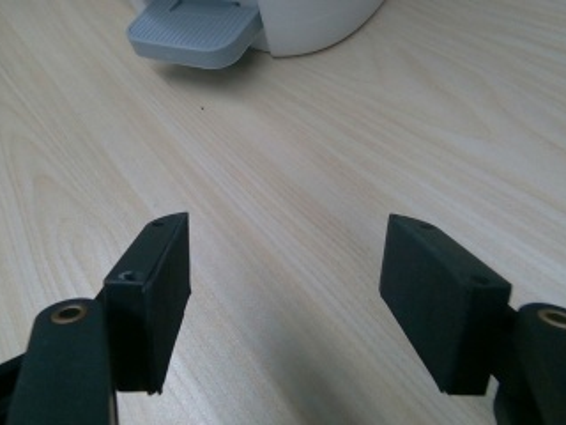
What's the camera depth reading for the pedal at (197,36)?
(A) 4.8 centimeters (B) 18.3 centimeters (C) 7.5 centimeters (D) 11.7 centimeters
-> B
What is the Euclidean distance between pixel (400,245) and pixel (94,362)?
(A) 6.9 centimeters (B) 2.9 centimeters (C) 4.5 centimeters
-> A
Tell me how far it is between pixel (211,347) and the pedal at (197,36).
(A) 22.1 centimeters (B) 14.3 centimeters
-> B
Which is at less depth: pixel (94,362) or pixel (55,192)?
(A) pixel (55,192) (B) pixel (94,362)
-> B
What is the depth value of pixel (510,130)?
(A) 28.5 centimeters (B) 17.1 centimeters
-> B
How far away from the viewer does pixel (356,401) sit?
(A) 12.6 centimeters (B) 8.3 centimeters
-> A
